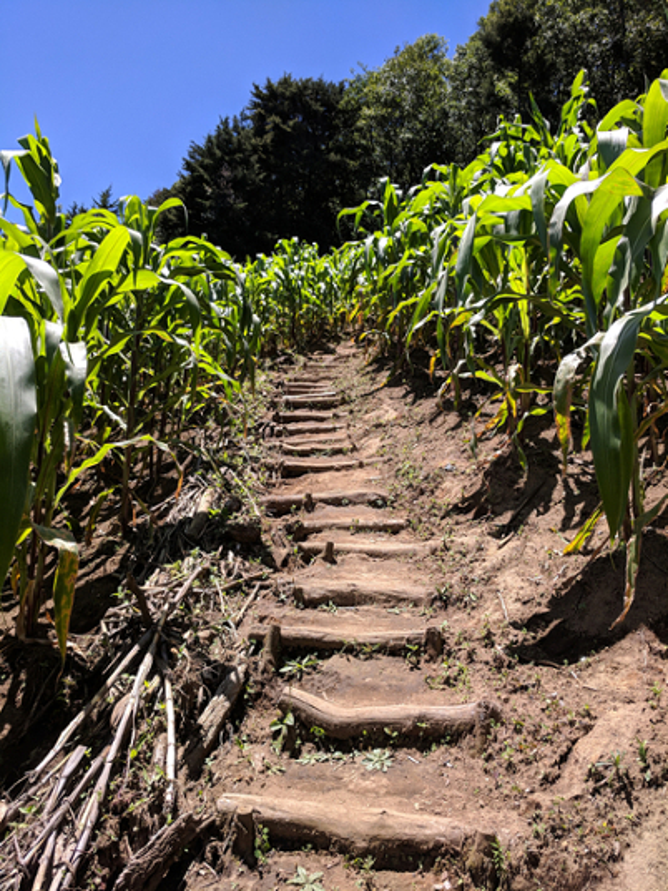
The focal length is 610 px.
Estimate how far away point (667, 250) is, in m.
1.582
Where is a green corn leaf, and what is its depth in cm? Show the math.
Position in the image: (613, 418)
Opposite edges: (610, 537), (618, 319)
Apparent span = √((618 - 610)² + (537 - 319)²) = 218 px
Real span ≈ 50.0 cm
Distance = focal length · real span / apparent span = 610 · 50.0 / 218 = 139.9 cm
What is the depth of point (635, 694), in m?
1.979
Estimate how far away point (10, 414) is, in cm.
118.3
